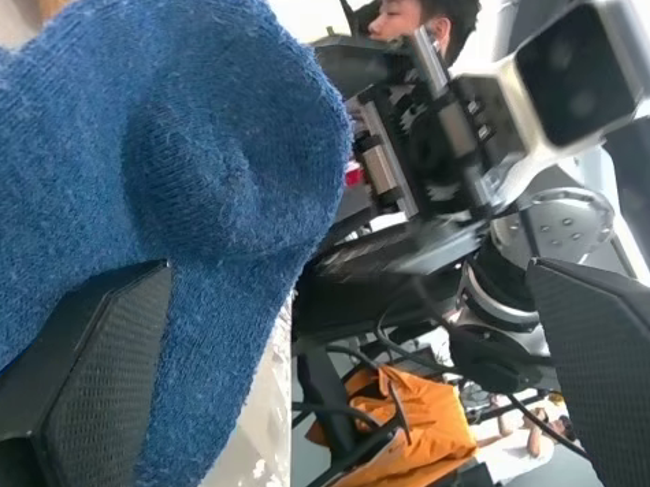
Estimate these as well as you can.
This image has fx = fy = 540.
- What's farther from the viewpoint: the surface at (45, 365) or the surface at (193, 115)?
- the surface at (193, 115)
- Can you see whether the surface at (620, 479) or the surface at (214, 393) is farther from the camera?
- the surface at (214, 393)
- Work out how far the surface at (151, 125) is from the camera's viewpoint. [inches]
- 3.9 inches
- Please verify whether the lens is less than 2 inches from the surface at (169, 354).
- no
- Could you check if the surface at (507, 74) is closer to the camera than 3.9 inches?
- no
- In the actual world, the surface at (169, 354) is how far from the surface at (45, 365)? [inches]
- 1.9 inches
